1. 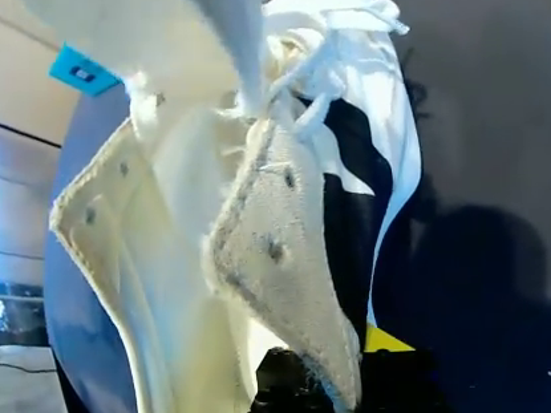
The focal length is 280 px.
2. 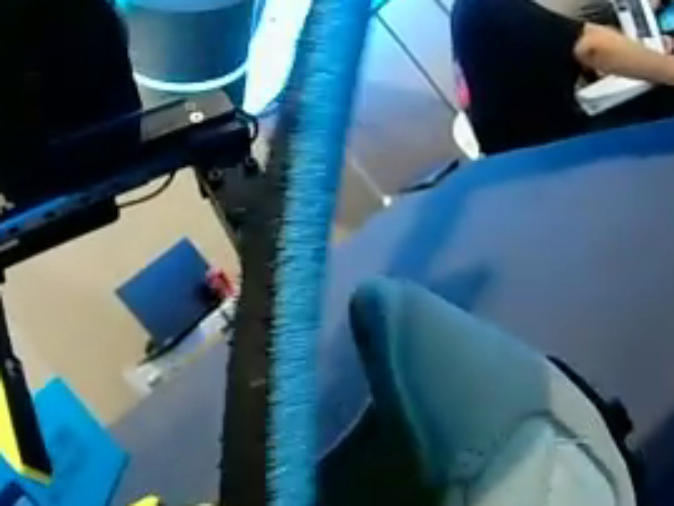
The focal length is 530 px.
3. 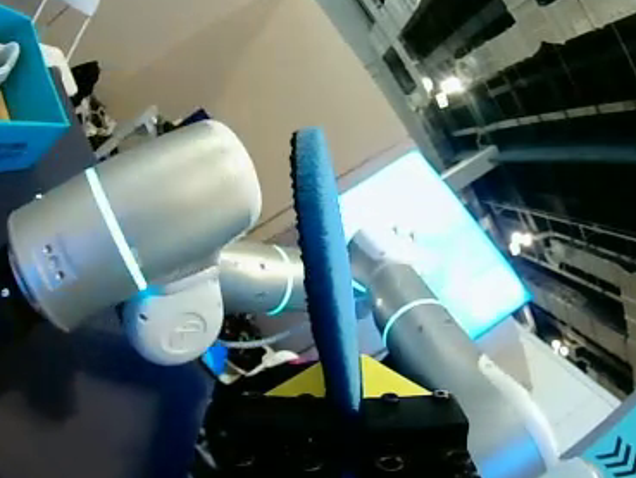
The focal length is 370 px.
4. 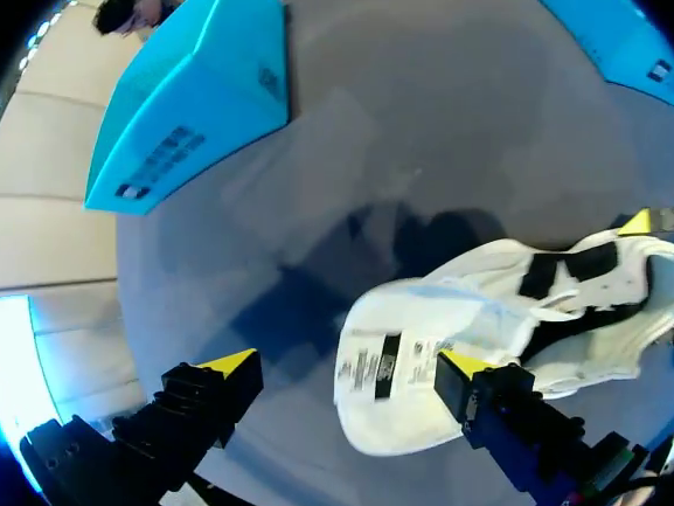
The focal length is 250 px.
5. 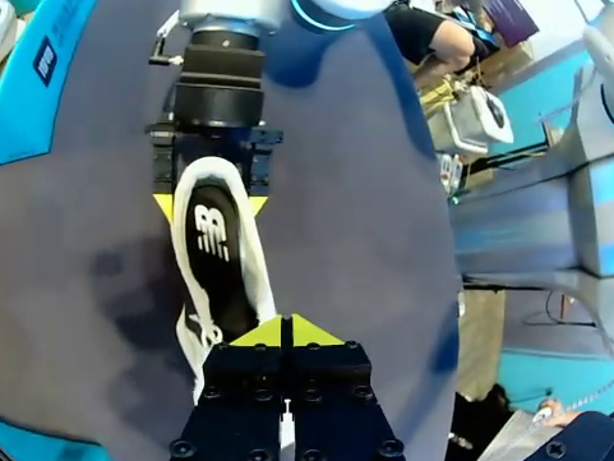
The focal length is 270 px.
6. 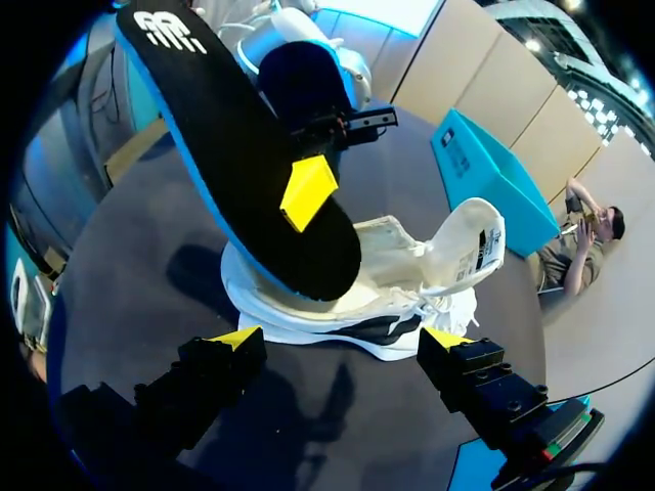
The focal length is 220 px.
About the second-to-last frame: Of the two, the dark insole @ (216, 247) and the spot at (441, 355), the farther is the spot at (441, 355).
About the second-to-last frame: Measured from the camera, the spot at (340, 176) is 378 mm away.
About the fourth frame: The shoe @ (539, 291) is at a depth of 110 mm.
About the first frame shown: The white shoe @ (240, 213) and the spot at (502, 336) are 139 mm apart.
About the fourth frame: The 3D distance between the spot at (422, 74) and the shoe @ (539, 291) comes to 221 mm.
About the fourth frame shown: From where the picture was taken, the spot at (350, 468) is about 220 mm away.
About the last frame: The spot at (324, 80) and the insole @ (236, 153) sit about 109 mm from each other.
